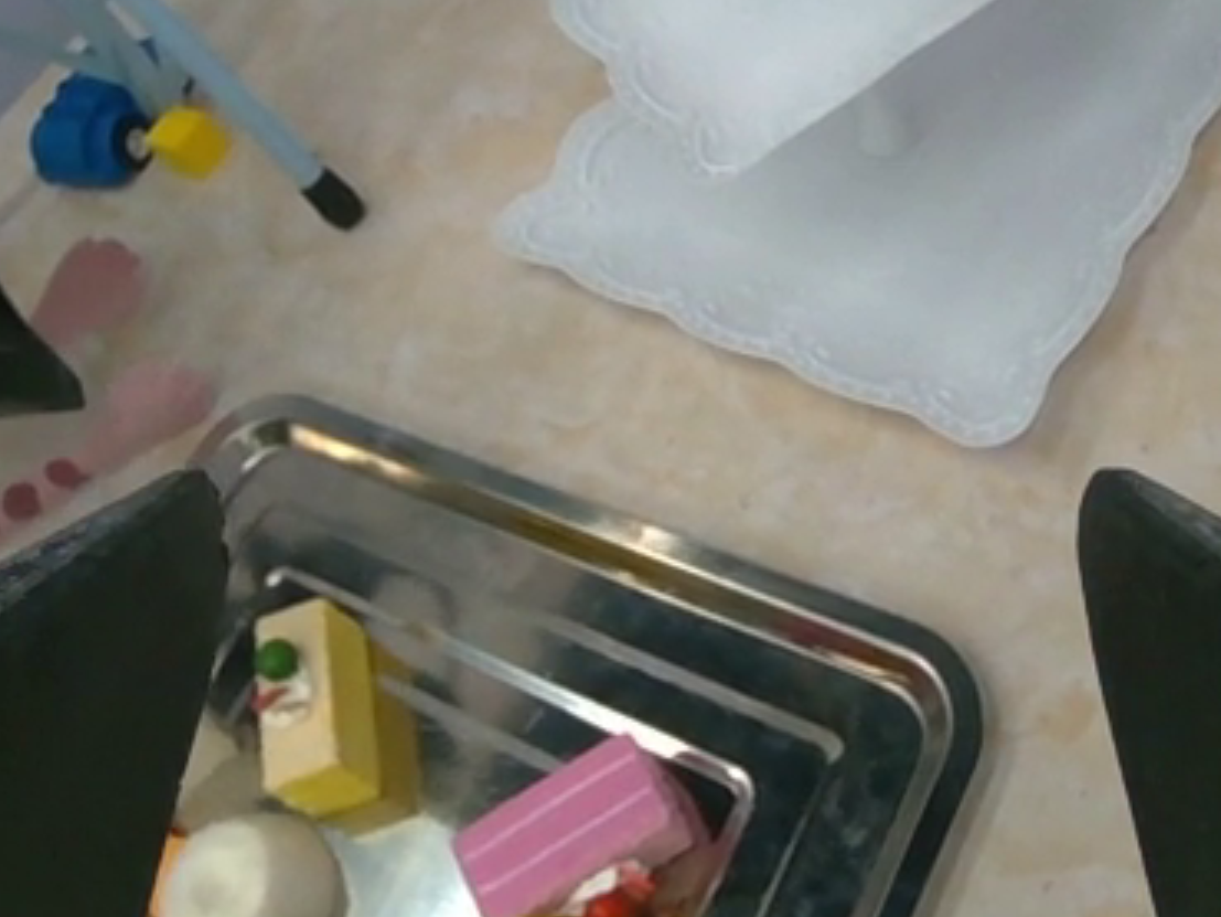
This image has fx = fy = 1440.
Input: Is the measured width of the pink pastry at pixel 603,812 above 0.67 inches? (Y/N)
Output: Y.
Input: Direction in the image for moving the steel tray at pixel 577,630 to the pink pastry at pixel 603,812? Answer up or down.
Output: Down.
